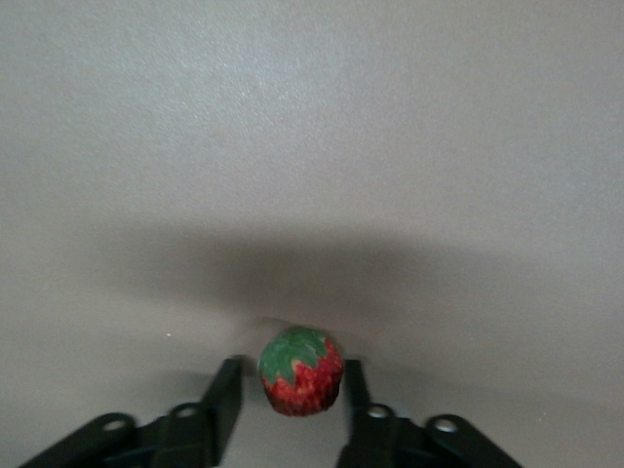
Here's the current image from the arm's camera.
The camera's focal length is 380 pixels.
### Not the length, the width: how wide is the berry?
30 millimeters.

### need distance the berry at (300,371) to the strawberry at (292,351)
8 millimeters.

